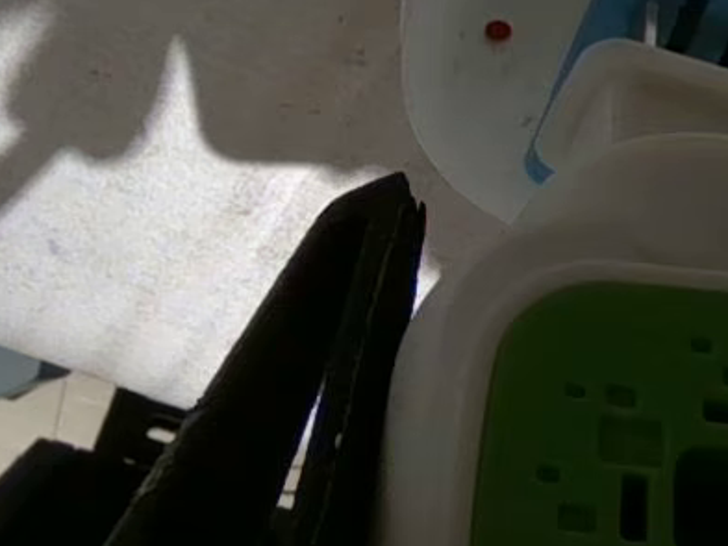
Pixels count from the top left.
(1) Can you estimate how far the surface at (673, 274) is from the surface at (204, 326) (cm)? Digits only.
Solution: 14.0
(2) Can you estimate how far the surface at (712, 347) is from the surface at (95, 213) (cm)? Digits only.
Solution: 14.0
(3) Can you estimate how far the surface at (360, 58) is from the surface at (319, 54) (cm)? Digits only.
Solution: 0.6
